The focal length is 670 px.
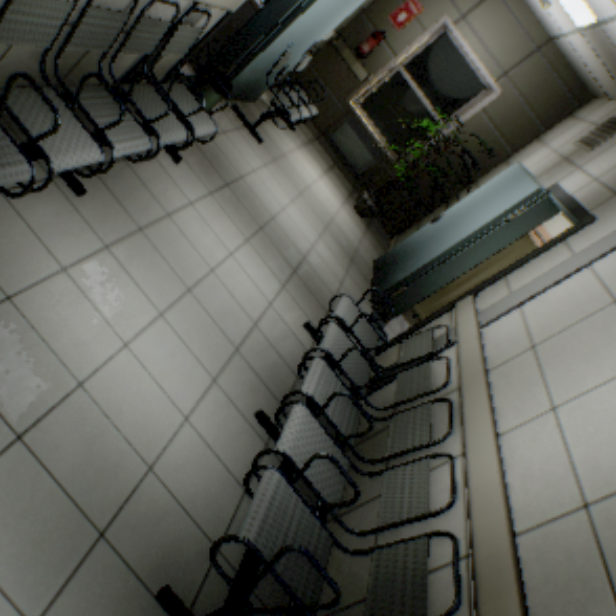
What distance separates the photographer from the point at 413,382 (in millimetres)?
4575

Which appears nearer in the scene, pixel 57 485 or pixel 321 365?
pixel 57 485

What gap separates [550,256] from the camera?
5.39 meters

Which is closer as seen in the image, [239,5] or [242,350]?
[242,350]

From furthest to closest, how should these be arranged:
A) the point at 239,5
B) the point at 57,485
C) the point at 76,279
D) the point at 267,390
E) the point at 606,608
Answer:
the point at 239,5 → the point at 267,390 → the point at 76,279 → the point at 57,485 → the point at 606,608

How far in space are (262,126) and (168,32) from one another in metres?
3.83

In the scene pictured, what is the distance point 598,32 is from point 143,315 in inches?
234

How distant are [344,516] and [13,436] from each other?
199cm

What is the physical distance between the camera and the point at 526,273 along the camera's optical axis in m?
5.39

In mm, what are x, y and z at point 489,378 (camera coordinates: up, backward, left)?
(-427, -4160, -1032)

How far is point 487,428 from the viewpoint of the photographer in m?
3.52

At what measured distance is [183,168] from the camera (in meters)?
5.45

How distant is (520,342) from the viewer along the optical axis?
4.33m

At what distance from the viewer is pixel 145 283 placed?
3891mm

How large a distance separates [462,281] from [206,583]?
616cm

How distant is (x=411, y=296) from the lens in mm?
7530

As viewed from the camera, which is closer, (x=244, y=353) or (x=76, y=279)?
(x=76, y=279)

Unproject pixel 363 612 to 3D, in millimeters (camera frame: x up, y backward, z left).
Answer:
(-1305, -2871, -217)

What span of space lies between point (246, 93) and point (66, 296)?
5.42m

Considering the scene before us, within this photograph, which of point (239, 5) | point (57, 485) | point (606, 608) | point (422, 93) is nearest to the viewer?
point (606, 608)

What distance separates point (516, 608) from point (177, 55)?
420cm

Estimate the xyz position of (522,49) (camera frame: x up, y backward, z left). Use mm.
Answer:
(3558, -10018, -2865)

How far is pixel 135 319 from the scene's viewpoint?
3579 millimetres
